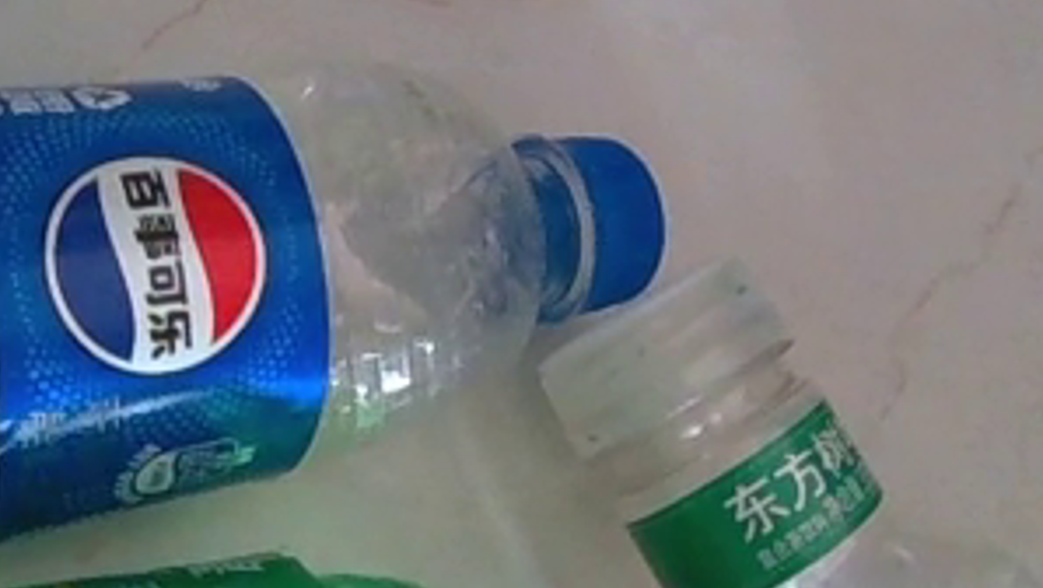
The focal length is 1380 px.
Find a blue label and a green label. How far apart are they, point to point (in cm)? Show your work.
Blue label: pixel (145, 211), depth ~ 16.5 cm
Green label: pixel (736, 537), depth ~ 21.0 cm
Difference in the image plane ~ 9.1 cm
Depth difference = 21.0 - 16.5 = 4.5 cm
Distance = sqrt(difference in the image plane**2 + depth difference**2) = sqrt(9.1**2 + 4.5**2) = 10.2 cm
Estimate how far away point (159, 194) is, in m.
0.167
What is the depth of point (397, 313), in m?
0.182
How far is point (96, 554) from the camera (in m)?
0.199
